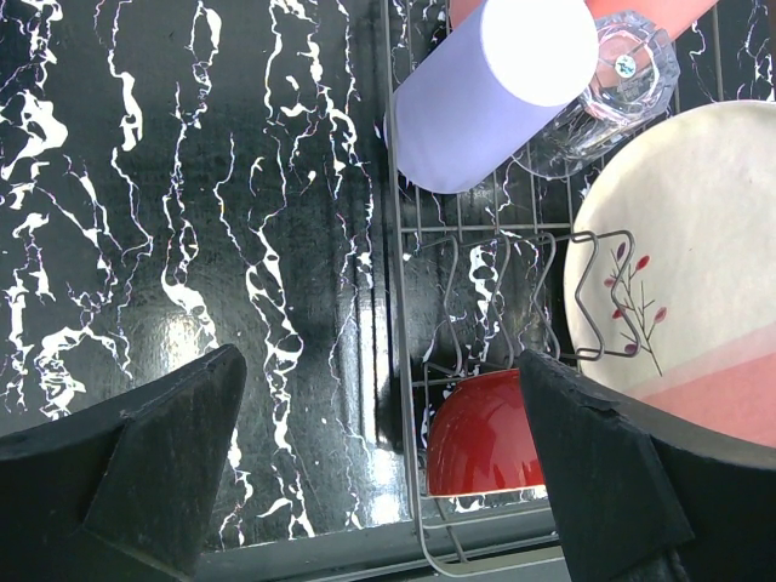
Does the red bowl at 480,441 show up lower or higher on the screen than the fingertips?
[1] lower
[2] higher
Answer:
1
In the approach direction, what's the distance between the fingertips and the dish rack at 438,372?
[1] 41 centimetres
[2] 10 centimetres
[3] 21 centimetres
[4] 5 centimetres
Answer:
2
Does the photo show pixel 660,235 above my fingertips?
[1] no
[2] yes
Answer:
2
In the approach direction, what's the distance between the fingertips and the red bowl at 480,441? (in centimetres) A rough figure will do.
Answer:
2 centimetres.
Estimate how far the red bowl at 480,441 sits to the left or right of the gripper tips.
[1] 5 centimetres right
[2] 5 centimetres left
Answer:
1
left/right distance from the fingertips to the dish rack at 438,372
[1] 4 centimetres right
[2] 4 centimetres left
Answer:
1
